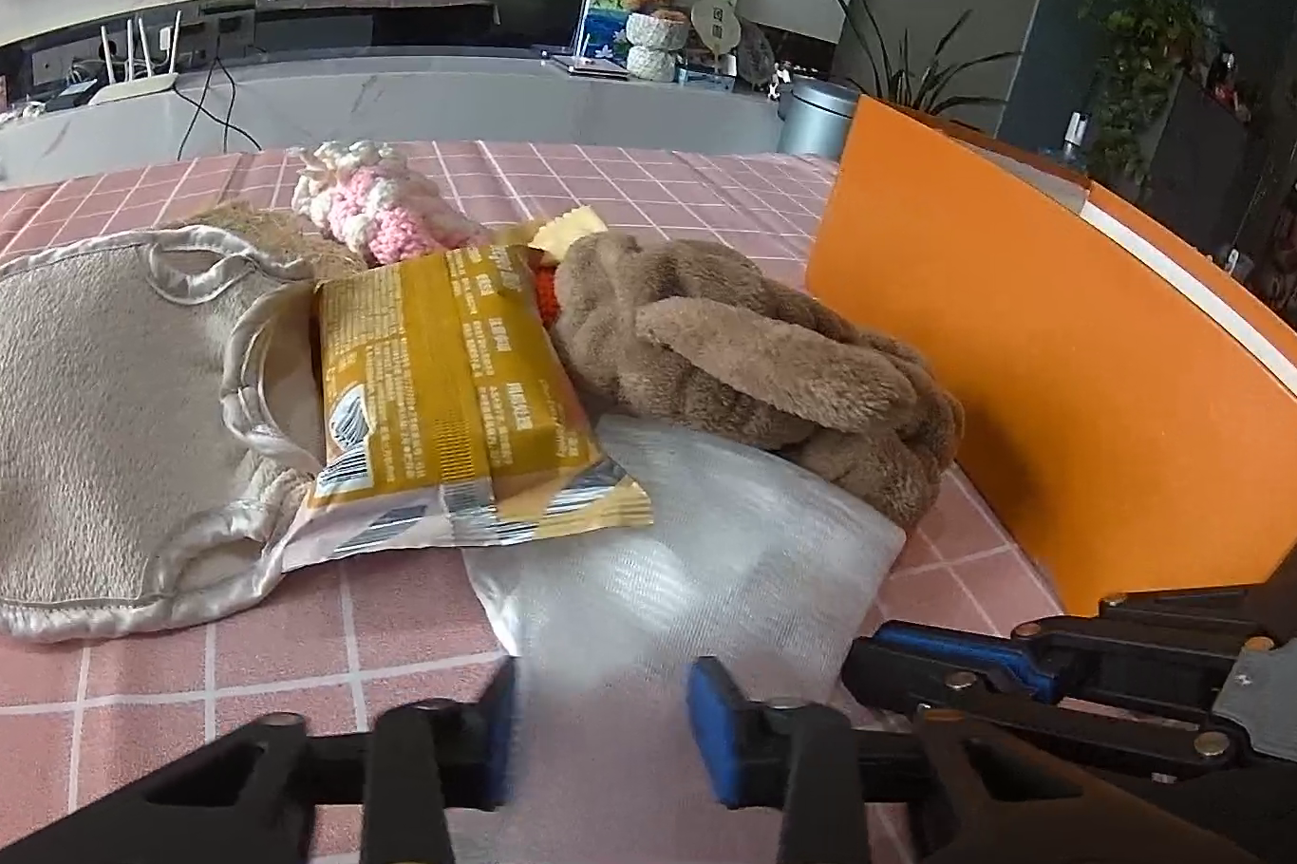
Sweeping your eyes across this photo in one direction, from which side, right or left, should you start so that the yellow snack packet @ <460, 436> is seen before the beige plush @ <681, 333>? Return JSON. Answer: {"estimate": "left"}
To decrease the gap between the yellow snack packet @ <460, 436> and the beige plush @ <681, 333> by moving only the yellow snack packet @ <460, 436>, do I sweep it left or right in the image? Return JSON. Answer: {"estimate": "right"}
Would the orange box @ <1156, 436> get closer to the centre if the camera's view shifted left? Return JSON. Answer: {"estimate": "no"}
